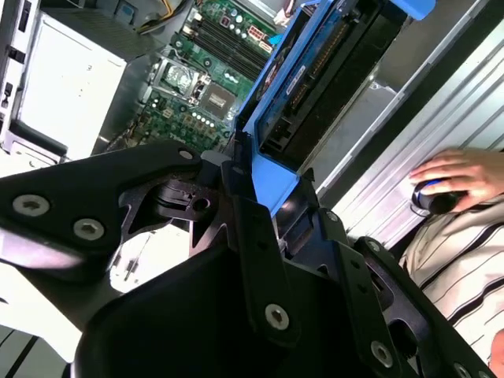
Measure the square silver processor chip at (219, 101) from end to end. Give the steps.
Physical span ≈ 4.3 cm
Edges: (204, 92), (230, 108)
Span in the image = sqrt((230 - 204)^2 + (108 - 92)^2) = 31 px
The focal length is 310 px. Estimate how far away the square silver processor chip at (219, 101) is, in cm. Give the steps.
Depth = focal length * physical span / span in the image = 310 * 4.3 / 31 = 43.0 cm
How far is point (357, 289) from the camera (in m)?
0.09
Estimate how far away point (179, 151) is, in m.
0.11
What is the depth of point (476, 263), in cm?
61.5
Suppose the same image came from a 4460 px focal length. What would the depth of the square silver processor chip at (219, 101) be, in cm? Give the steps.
Depth = focal length * physical span / span in the image = 4460 * 4.3 / 31 = 618.6 cm
